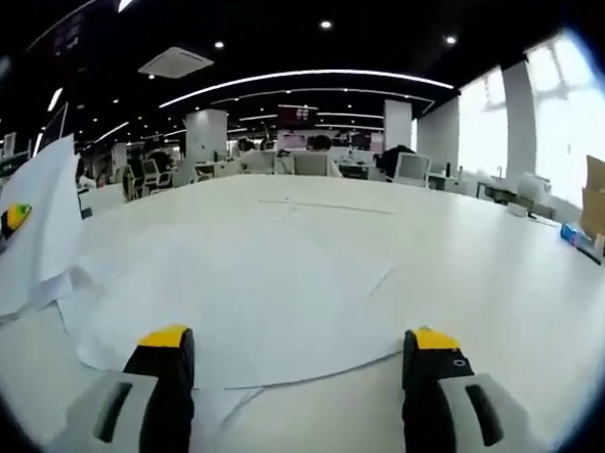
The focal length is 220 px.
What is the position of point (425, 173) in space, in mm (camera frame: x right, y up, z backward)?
(1469, 652, -2237)

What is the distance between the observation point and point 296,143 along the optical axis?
2.931 m

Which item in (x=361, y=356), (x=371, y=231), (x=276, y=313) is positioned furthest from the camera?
(x=371, y=231)

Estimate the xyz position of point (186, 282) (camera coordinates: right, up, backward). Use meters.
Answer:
(-0.099, -0.047, -0.161)

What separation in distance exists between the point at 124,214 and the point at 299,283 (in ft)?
1.653

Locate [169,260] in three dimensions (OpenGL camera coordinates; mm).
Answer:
(-142, -35, -198)

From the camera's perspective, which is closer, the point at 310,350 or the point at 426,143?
the point at 310,350

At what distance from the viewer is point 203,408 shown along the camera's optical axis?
62mm

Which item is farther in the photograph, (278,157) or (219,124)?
(219,124)

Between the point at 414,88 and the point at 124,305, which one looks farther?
the point at 414,88

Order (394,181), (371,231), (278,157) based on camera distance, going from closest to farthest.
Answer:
(371,231), (394,181), (278,157)

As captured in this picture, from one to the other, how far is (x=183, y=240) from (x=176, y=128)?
6085 mm

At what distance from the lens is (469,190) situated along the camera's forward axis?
248.2 cm

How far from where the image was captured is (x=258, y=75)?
11.673 feet

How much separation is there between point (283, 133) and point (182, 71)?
215.5 cm

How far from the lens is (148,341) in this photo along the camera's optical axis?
75 millimetres

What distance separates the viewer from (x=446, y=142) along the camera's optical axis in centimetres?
389.0

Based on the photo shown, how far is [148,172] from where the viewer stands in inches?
137.04

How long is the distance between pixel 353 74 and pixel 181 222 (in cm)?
492.2

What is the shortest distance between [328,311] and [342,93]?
6149mm

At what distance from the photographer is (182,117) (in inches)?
179.56

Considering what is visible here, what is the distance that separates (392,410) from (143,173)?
491.0 centimetres

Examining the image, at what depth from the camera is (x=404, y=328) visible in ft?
0.388
